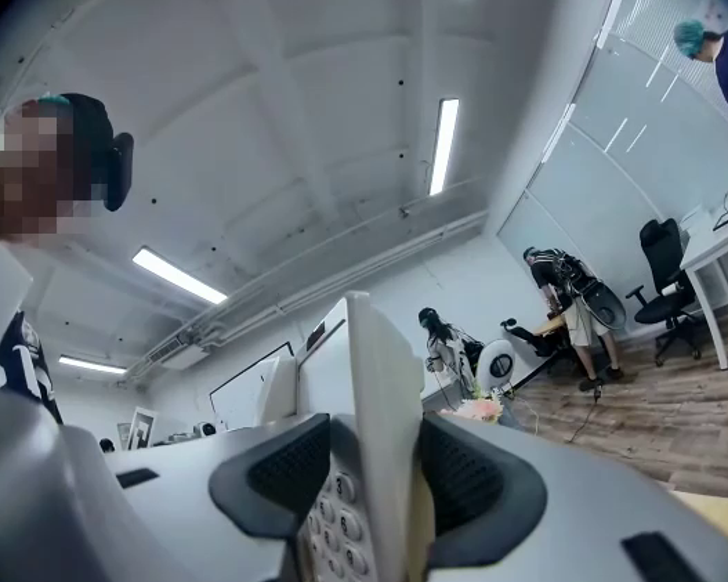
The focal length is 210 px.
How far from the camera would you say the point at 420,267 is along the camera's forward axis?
3.816 meters

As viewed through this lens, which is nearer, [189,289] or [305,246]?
[189,289]

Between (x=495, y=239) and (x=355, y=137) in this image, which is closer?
(x=355, y=137)

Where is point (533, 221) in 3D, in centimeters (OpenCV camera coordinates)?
(256.4, -112.0, 260.4)

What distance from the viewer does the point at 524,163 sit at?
2.301m

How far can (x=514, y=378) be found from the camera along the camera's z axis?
9.181ft

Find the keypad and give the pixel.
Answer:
[336,534]

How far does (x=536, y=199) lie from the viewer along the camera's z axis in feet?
7.809

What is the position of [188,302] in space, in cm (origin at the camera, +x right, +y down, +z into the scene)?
(-306.7, 12.6, 309.1)

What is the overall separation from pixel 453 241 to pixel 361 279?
199.2 cm

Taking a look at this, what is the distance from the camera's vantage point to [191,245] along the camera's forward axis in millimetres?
2761

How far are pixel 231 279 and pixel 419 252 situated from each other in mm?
3658

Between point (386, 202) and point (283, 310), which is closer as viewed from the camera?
point (283, 310)

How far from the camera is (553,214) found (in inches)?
86.60

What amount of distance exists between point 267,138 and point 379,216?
5.843ft

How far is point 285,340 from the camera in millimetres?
3653

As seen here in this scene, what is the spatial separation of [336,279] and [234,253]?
6.088 feet

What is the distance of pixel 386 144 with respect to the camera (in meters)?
2.852
